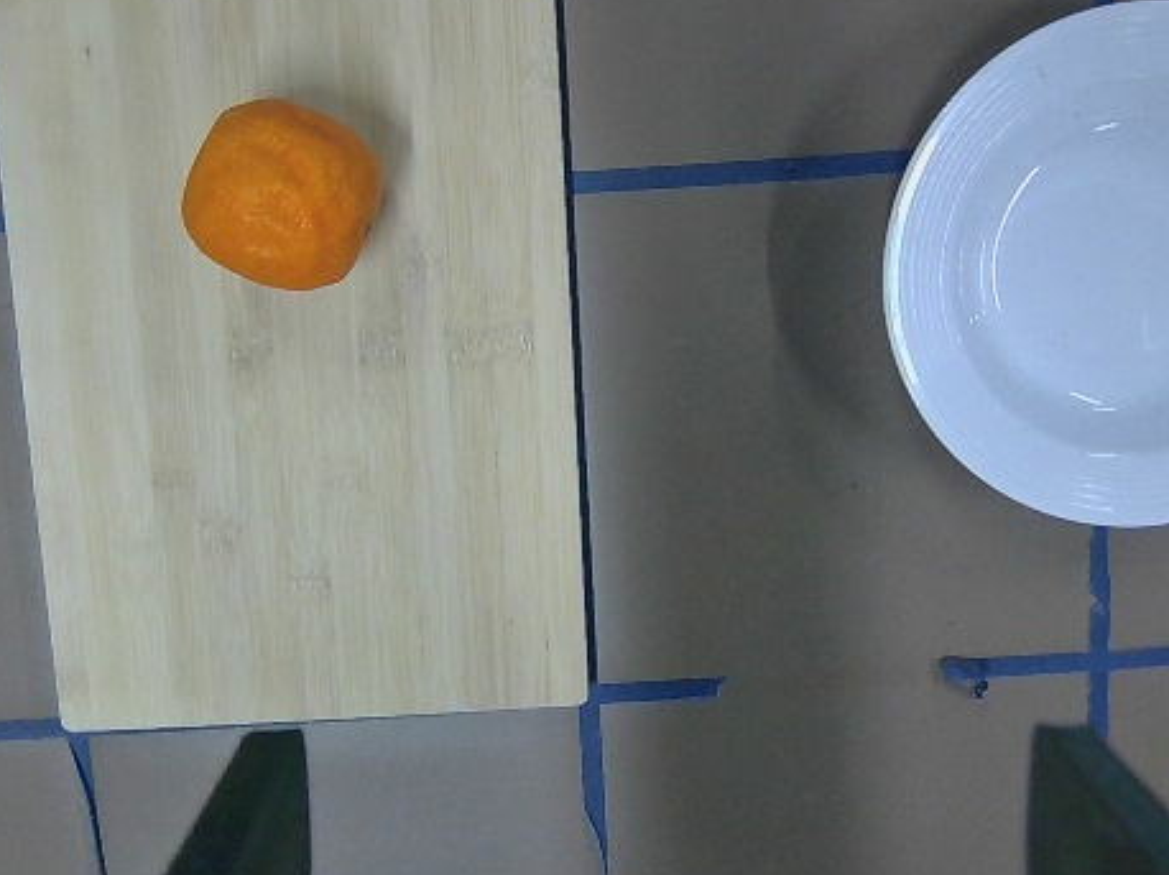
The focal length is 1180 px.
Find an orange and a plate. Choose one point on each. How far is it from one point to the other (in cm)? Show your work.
Orange: at (284, 190), depth ≈ 44.0 cm
Plate: at (1129, 264), depth ≈ 52.5 cm
Gap in the image plane ≈ 35.5 cm
Depth gap = 52.5 − 44.0 = 8.5 cm
Total distance = √(gap in the image plane² + depth gap²) = √(35.5² + 8.5²) = 36.5 cm
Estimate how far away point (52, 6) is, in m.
0.499
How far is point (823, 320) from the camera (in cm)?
53.2
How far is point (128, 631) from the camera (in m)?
0.536
